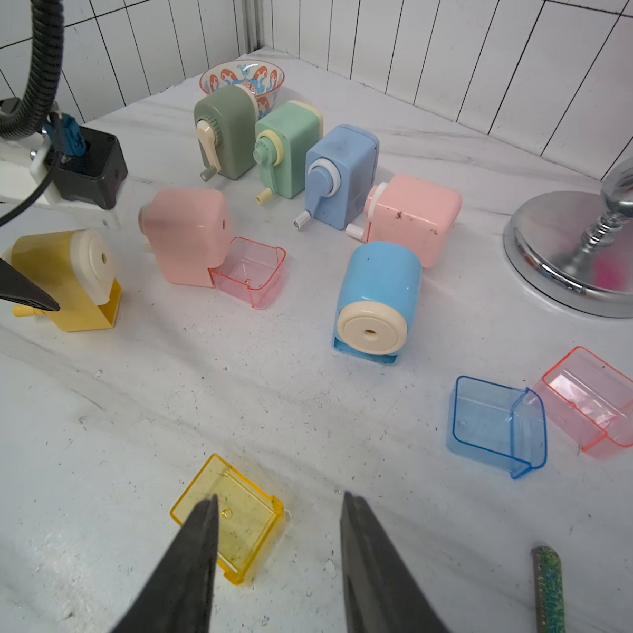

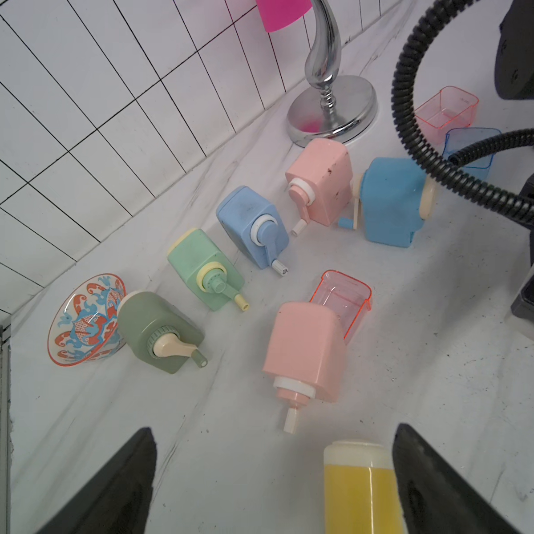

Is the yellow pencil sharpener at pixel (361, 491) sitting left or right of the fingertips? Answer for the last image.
right

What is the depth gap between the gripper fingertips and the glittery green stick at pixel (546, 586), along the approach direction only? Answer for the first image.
6.2 centimetres

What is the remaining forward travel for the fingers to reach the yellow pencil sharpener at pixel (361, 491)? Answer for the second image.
3.8 centimetres

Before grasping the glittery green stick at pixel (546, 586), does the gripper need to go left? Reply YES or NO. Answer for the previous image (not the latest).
NO

